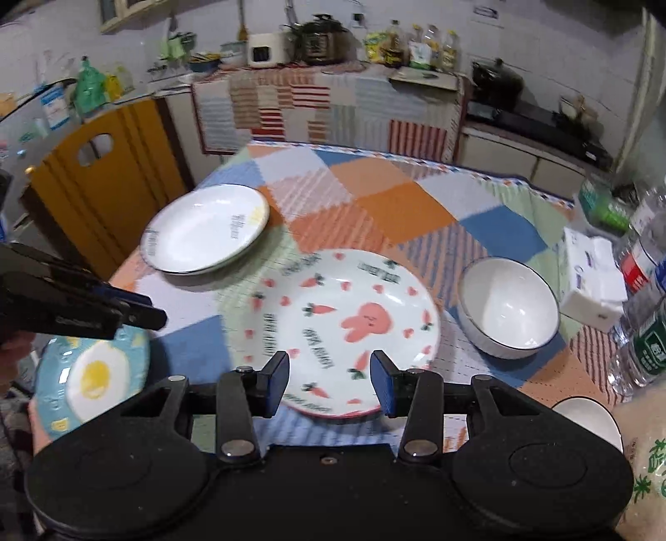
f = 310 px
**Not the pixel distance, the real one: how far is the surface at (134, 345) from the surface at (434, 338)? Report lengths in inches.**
13.4 in

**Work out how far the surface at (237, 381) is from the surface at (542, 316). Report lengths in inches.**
12.6 in

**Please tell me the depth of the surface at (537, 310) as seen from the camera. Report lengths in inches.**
11.3 in

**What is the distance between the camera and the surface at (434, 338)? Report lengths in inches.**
11.4 in

